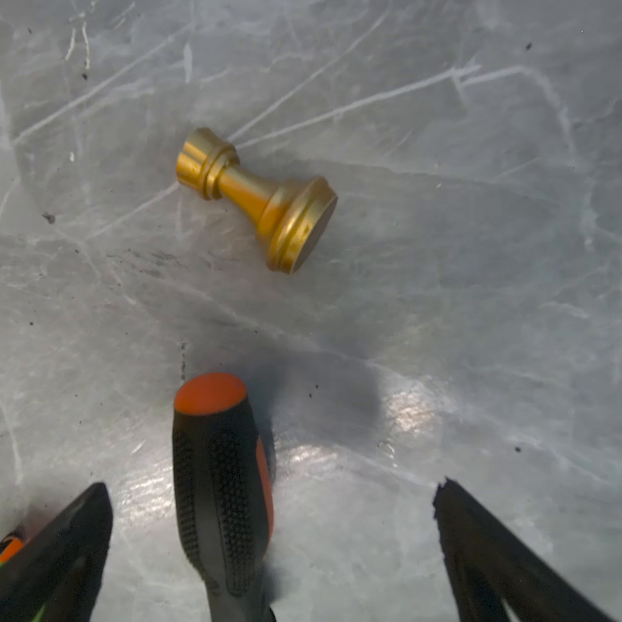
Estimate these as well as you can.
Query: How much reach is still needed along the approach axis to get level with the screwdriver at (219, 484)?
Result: 0.7 cm
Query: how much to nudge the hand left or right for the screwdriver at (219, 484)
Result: 1.5 cm left
